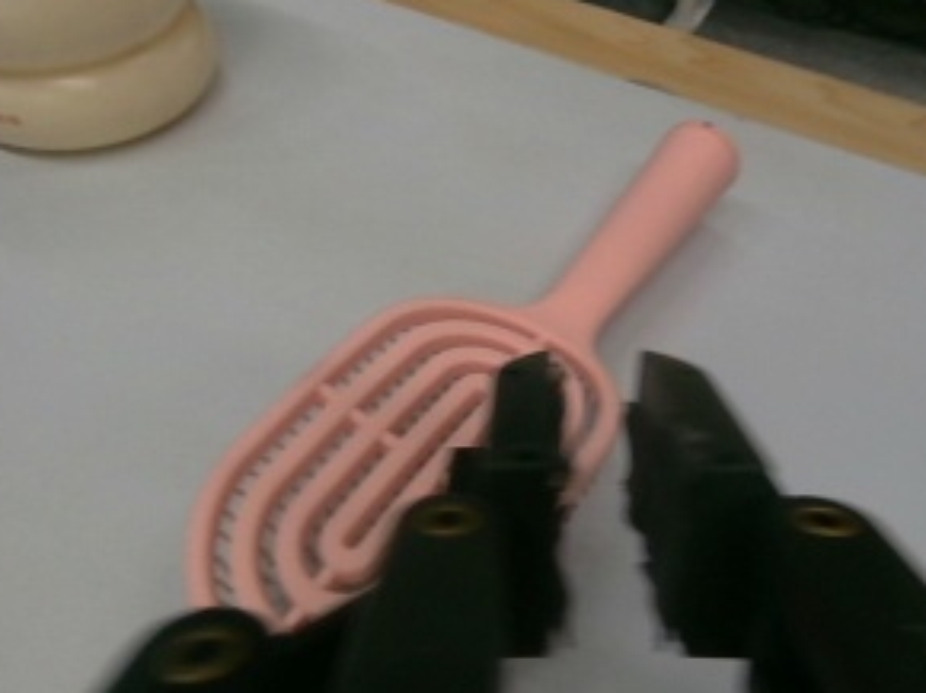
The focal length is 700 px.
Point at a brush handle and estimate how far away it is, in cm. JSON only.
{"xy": [688, 174], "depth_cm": 23.3}
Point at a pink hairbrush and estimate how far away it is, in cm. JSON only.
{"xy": [340, 455], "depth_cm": 16.2}
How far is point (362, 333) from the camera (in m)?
0.180
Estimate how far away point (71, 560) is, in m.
0.175
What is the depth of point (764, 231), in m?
0.270
